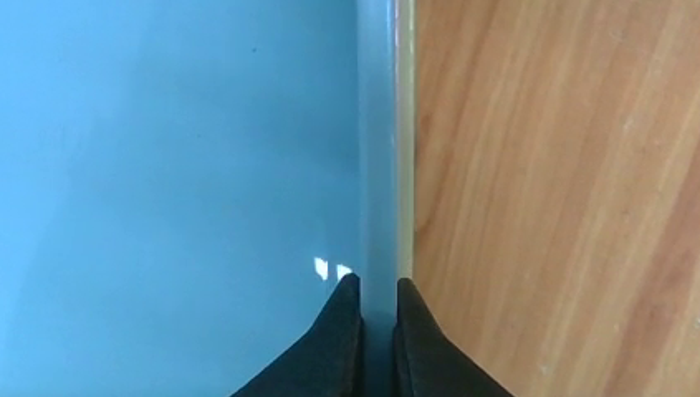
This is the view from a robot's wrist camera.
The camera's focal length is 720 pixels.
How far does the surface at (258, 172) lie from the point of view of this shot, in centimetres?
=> 21.0
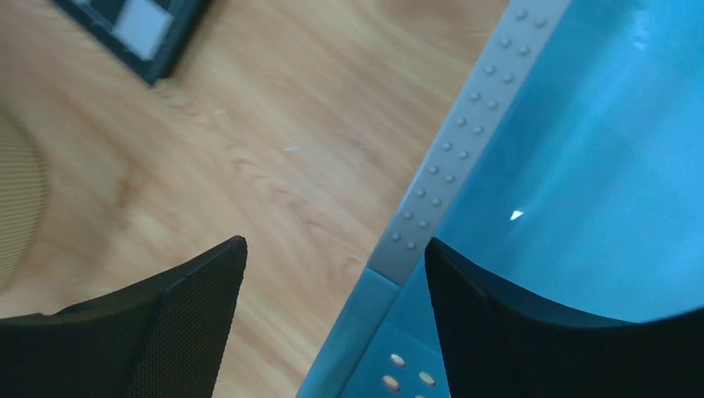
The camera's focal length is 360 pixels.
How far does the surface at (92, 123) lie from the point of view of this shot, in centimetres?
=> 31.0
